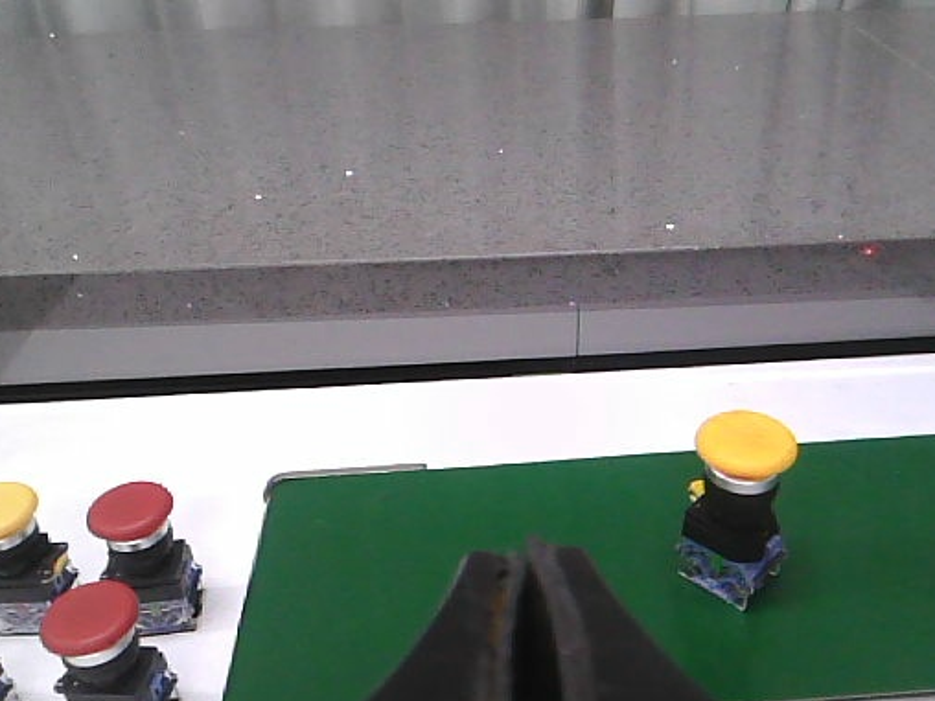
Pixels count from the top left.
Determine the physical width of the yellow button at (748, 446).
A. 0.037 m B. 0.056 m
A.

